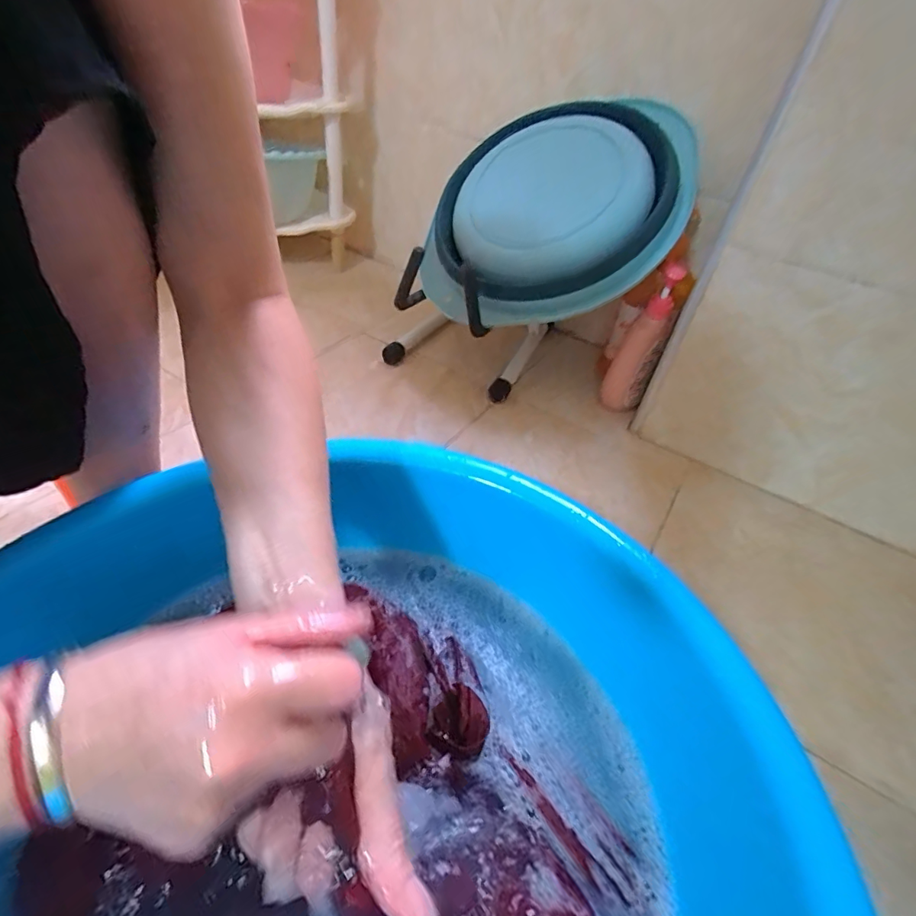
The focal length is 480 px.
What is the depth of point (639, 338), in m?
0.703
